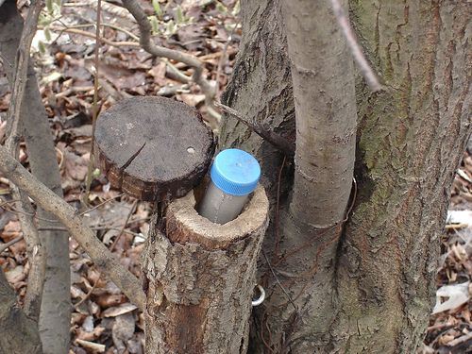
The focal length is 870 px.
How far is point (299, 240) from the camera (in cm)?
71.6
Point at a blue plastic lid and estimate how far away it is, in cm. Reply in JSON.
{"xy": [235, 172], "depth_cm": 60.1}
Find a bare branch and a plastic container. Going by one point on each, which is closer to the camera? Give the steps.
Bare branch: pixel (261, 131), depth ≈ 66.8 cm
Plastic container: pixel (229, 185), depth ≈ 59.5 cm
Depths: 59.5 < 66.8
Closer: plastic container
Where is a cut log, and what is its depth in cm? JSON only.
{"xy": [153, 147], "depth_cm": 62.4}
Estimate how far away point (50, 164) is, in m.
0.886
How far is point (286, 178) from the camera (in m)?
0.726
